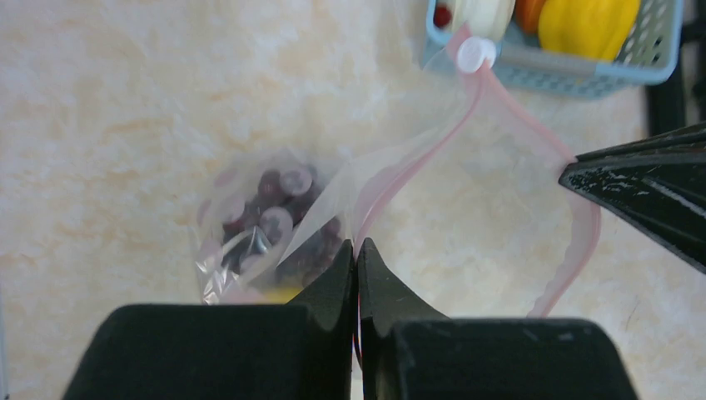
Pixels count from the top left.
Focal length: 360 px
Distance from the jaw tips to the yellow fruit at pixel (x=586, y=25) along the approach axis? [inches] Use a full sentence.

Projected onto the approach axis, the distance from the fingertips to the yellow fruit at pixel (x=586, y=25) comes to 9.1 inches.

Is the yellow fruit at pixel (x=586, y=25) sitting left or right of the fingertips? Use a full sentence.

With respect to the fingers, the yellow fruit at pixel (x=586, y=25) is located on the right.

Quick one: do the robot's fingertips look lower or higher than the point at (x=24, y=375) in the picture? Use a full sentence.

In the picture, the robot's fingertips appear higher than the point at (x=24, y=375).

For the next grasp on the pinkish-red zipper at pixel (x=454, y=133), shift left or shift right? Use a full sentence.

Relative to my fingers, the pinkish-red zipper at pixel (x=454, y=133) is on my right.

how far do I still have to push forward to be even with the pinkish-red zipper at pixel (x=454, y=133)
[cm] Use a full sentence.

Along the tool axis, the pinkish-red zipper at pixel (x=454, y=133) sits beyond the tool tip by 21.4 centimetres.

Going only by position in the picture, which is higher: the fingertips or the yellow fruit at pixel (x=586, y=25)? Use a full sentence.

In the picture, the yellow fruit at pixel (x=586, y=25) appears higher than the fingertips.

